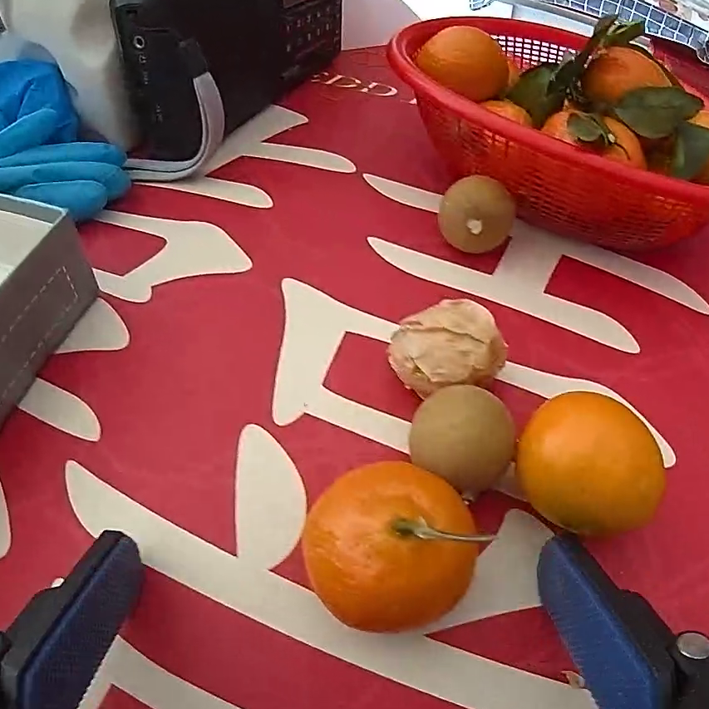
Quick check: width of the orange at pixel (376, 577) (centimetres)? Roughly is fine. Format: JSON
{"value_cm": 3}
the depth at the kiwi at pixel (464, 438) (centimetres)? Roughly is fine. Format: JSON
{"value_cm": 11}
What's the camera depth reading for the basket (centimetres)? Roughly is fine. Format: JSON
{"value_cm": 15}
Please report the distance between the lens and the orange at pixel (376, 577). I need it in centimetres. Roughly is fine. Format: JSON
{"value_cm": 9}
